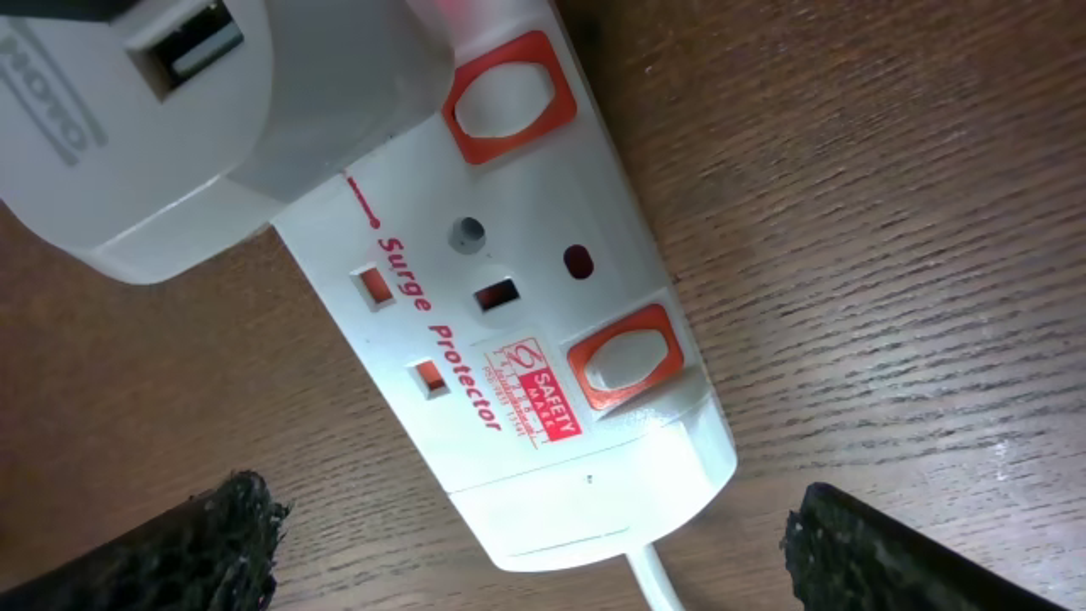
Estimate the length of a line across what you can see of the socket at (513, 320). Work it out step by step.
Actual size ~ 6.5 cm
Opposite edges: (374, 379), (660, 258)
Apparent size = sqrt((660 - 374)**2 + (379 - 258)**2) = 311 px
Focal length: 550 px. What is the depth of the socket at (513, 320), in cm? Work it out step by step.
Depth = focal length * actual size / apparent size = 550 * 6.5 / 311 = 11.5 cm
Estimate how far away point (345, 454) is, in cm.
16.4
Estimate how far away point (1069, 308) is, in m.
0.119
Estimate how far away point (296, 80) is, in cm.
6.4
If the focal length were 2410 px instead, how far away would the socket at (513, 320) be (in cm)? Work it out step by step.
Depth = focal length * actual size / apparent size = 2410 * 6.5 / 311 = 50.4 cm
